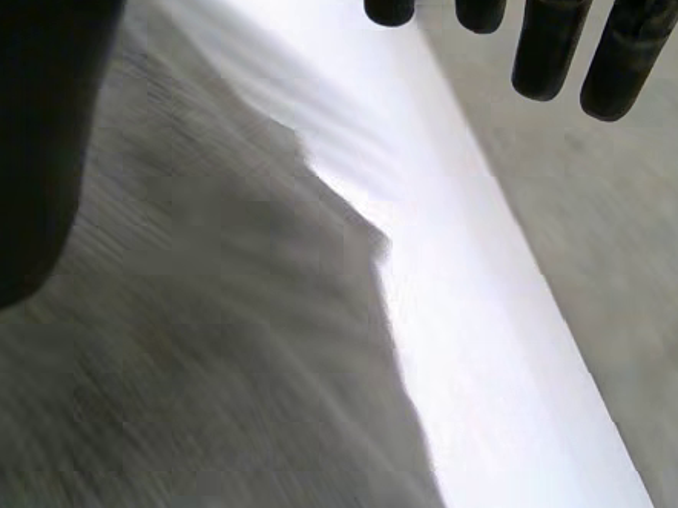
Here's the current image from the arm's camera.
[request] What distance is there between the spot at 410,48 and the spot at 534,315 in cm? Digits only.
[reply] 37.8
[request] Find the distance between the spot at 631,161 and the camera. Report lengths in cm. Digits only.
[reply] 62.3
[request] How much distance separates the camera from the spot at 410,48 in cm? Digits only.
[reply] 75.2
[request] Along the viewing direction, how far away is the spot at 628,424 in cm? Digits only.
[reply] 57.3
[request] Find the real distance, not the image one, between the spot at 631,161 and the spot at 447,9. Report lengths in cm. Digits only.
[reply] 35.4
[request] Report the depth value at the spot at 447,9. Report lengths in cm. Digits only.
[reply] 82.8
